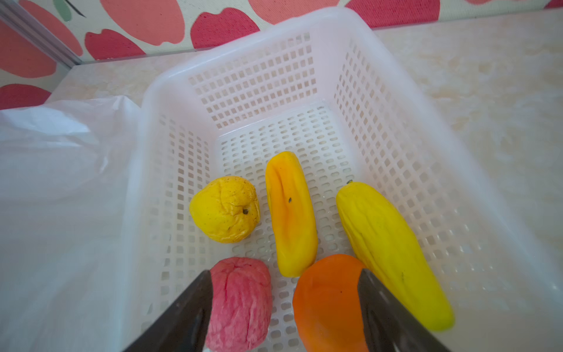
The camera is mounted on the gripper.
How far is the orange fruit located at column 325, row 302 laterally from where the fingertips are in inches? Answer in JSON. Use signs: + is right.
Answer: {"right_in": 1.2}
How far above or below the gripper's pointing line is the orange fruit located at column 325, row 302 in the wrist camera image in inches? Answer in JSON. Positive means up.
Answer: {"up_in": -2.1}
Looking at this photo, what's the depth of the orange fruit located at column 325, row 302 in inches? Answer in JSON.
Answer: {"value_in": 5.5}
